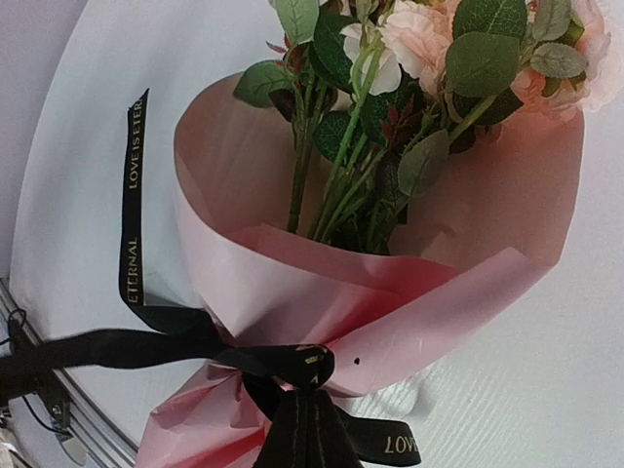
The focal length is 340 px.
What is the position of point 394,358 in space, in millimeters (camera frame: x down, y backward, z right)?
(46, -116, 33)

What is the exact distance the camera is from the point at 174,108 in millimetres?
273

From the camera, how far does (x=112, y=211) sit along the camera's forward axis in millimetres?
303

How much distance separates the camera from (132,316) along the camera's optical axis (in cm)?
29.2

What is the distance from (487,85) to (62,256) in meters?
0.452

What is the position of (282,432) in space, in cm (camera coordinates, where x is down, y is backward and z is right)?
(4.7, -7.0, -0.5)

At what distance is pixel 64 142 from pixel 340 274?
0.413 metres

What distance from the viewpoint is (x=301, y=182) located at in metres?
0.198

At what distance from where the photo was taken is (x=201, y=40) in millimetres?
264

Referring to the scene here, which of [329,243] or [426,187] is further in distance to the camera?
[329,243]

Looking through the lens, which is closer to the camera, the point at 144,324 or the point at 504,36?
the point at 504,36

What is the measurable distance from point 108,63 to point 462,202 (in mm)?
400

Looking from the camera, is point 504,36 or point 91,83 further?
point 91,83

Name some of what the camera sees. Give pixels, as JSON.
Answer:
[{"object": "knot", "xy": [302, 363]}, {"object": "flowers", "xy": [439, 49]}]

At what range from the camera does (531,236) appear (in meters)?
0.164

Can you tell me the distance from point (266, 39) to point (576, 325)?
0.307m

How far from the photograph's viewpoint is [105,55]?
1.062 feet

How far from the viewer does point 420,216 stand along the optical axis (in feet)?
0.649
